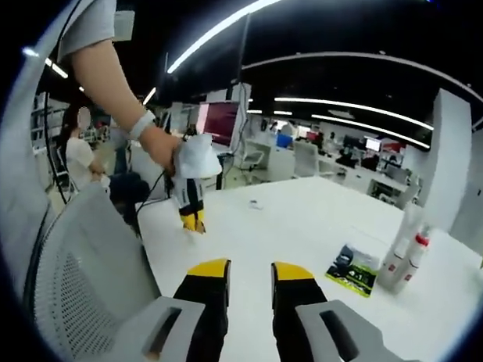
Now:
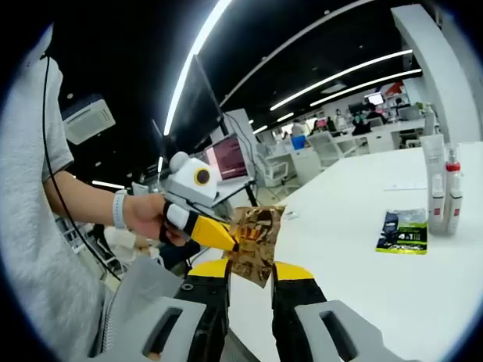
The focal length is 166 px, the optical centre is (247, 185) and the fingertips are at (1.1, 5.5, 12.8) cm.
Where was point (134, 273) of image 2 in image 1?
[82, 200]
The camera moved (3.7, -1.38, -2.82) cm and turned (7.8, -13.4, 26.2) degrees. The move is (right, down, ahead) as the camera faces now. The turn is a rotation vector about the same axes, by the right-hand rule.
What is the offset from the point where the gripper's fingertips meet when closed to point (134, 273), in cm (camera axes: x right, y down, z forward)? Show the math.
Match in image 1: (82, 200)
Lens distortion: too large to triangulate
Depth by eye ≈ 21.8 cm
Right of the camera ≈ -20.4 cm
Down from the camera ≈ 15.9 cm
Offset = (right, down, depth) - fingertips = (-20.4, 15.9, 21.8) - (1.1, 5.5, 12.8) = (-21.5, 10.4, 9.0) cm
Between the fingers? no
